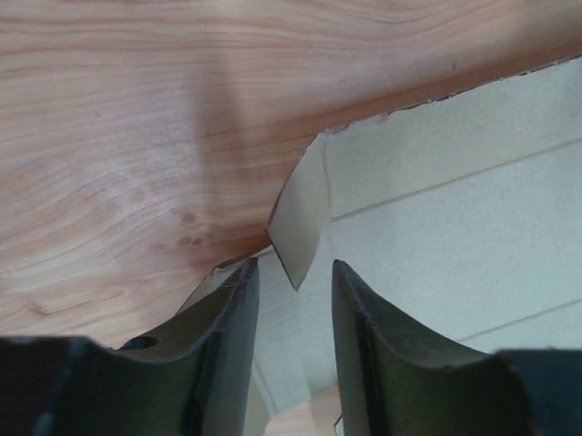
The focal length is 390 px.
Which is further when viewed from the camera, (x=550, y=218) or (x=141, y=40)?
(x=550, y=218)

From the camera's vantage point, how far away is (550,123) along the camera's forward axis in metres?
0.165

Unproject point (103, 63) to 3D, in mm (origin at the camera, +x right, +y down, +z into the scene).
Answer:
(-66, -54, 139)

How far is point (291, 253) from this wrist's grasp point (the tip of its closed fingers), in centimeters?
0.5

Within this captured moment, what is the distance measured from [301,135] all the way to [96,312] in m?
0.118

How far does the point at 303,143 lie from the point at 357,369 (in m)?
0.093

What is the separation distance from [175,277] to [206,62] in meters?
0.090

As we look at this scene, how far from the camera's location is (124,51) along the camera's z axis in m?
0.138

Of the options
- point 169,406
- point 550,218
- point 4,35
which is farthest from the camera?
point 550,218

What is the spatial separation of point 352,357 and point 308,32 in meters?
0.112

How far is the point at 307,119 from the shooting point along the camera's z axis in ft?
0.505

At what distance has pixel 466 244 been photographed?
0.183 m

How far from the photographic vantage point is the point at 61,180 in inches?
5.96

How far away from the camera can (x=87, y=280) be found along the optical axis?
0.167 m

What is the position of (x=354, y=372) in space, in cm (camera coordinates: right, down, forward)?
(1.6, 3.9, 9.7)

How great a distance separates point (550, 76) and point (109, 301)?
0.208 metres

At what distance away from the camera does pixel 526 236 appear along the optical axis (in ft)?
0.609

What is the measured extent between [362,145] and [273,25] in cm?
5.6

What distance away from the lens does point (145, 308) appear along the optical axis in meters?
0.176

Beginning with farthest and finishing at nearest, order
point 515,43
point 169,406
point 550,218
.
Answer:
point 550,218 → point 515,43 → point 169,406

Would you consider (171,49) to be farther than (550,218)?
No

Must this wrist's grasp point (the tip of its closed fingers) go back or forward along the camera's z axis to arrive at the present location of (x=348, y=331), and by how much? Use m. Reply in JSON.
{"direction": "back", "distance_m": 0.042}

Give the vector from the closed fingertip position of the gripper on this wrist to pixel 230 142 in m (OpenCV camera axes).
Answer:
(-0.025, -0.048, 0.004)

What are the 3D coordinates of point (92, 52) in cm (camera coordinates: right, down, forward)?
(-6.9, -5.8, 13.7)

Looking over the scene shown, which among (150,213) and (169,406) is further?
(150,213)

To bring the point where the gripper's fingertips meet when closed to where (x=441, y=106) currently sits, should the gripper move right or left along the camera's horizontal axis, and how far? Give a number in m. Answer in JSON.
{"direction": "right", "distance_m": 0.059}

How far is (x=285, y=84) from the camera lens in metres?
0.148
